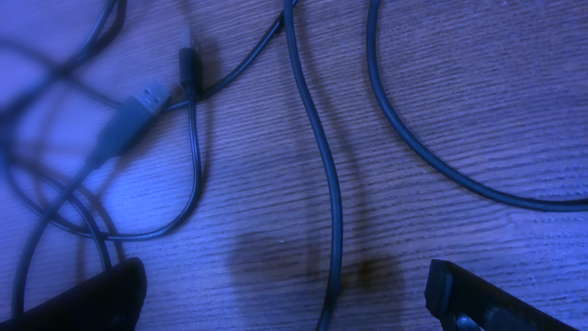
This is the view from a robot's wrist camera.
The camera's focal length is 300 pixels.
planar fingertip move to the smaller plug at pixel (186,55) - left 4.7 cm; up 6.1 cm
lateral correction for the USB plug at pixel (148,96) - left 6.5 cm
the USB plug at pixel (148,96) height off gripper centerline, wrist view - up 4.4 cm
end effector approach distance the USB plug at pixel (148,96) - 6.4 cm
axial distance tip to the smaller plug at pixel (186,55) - 6.7 cm
